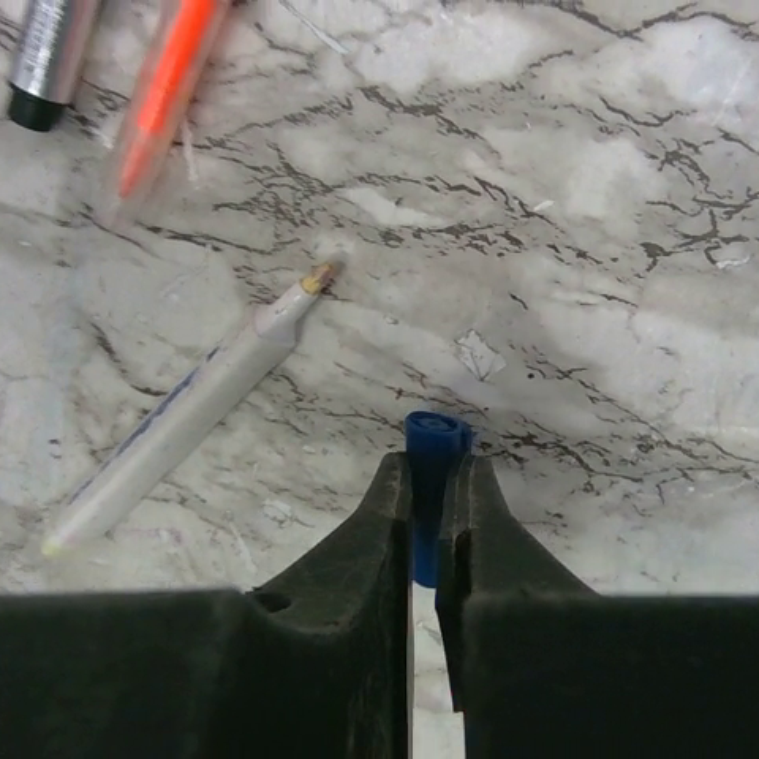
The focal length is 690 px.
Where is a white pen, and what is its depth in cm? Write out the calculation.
Location: (245, 356)
Edges: (170, 390), (209, 429)
Span in the image = sqrt((209 - 170)^2 + (429 - 390)^2) = 55 px
True span: about 1.3 cm
Depth = focal length * true span / span in the image = 690 * 1.3 / 55 = 16.3 cm
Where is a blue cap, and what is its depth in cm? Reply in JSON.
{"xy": [435, 434], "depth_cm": 14.1}
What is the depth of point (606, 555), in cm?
16.8
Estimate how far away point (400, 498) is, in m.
0.114
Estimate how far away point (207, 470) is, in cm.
17.4
